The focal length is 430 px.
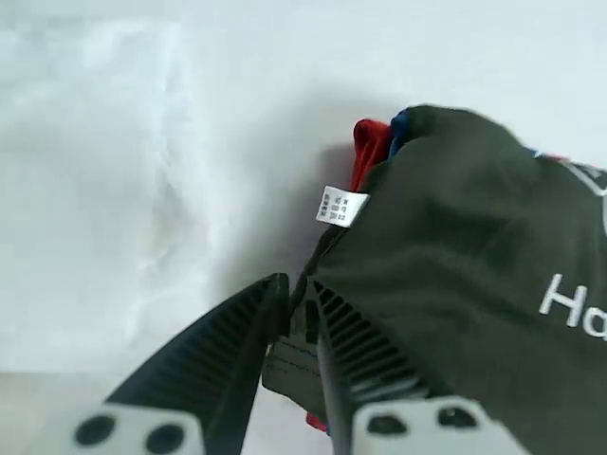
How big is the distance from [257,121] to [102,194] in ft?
0.292

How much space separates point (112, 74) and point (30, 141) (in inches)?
2.11

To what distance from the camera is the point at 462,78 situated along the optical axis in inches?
10.55

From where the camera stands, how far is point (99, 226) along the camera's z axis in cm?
21.4

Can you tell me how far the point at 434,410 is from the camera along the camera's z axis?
0.250ft

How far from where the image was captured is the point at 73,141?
21.9 centimetres

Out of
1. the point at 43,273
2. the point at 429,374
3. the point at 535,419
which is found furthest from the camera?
the point at 43,273

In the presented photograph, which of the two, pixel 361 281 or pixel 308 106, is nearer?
pixel 361 281

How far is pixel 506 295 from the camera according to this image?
17.9 centimetres

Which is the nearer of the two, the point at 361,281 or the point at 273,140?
the point at 361,281

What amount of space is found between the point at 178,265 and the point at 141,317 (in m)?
0.030

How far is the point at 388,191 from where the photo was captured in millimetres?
167

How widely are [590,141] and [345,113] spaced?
0.533ft

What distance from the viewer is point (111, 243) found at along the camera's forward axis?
0.214 m

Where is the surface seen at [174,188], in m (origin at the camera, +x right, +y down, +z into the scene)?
(-0.072, -0.021, 0.224)

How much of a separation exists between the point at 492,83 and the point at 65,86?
0.811 ft

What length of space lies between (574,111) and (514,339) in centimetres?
18.1

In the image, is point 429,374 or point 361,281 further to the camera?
point 361,281

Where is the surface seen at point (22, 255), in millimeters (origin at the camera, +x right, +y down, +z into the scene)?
(-139, 13, 206)

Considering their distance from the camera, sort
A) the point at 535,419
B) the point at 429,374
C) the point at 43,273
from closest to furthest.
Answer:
the point at 429,374
the point at 535,419
the point at 43,273

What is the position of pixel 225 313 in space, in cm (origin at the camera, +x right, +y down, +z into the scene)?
(-2.3, 2.3, 11.4)

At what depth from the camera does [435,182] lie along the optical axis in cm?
17.2

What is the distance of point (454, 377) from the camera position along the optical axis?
0.164 meters
